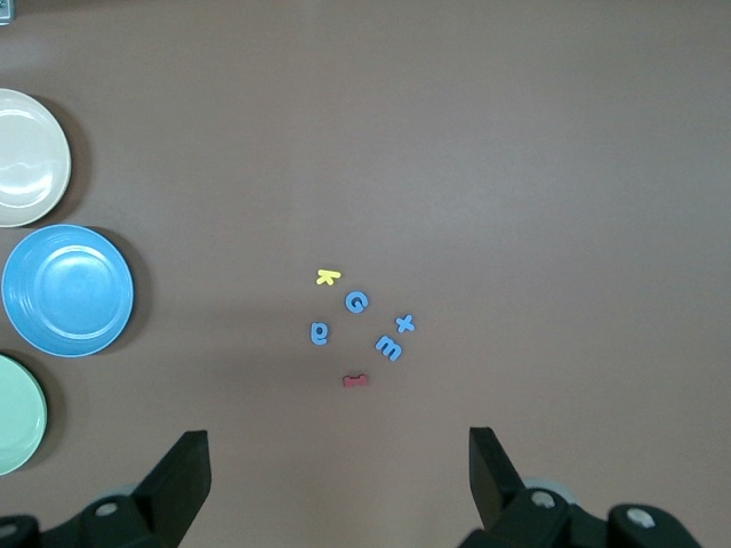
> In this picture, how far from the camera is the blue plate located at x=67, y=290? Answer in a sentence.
It's roughly 67.0 cm from the lens.
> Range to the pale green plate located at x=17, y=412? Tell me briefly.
Roughly 68.4 cm from the viewpoint.
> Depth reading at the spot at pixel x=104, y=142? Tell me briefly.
Approximately 65.7 cm.
